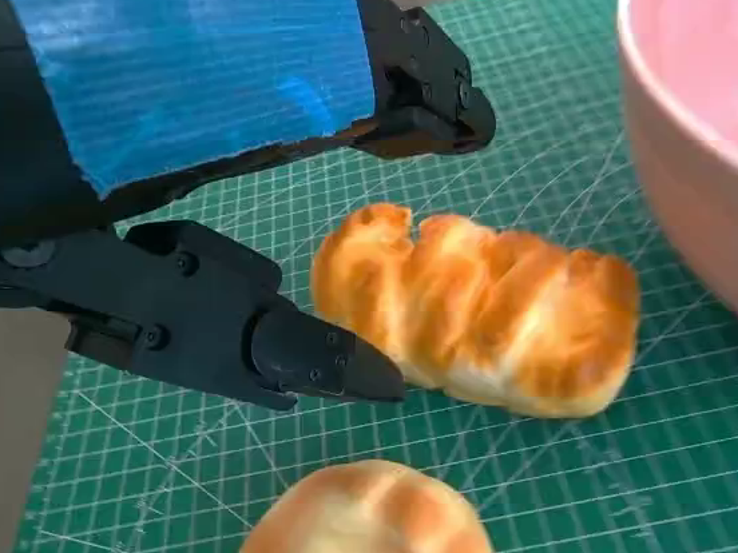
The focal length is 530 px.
Measure the point at column 515, row 510 to the point at column 531, row 481, straight line. In centimetres, please.
approx 1.1 cm
camera to the point at column 531, row 481 distance pls
In centimetres, please.
I'd say 16.5 cm.
When you look at this picture and think about how far things are from the camera, which would you say is nearer, the point at column 324, row 203 or the point at column 435, row 266?
The point at column 435, row 266 is closest.
Estimate the distance from the camera to the point at column 515, row 510. In centimetres, please.
16.1 cm, roughly.
Distance of the point at column 542, row 305 from the lens? In centimetres, please.
About 15.7 cm from the camera.
Estimate how far from the lens the point at column 602, row 281 is. In centimetres, please.
It's 16.2 cm away.
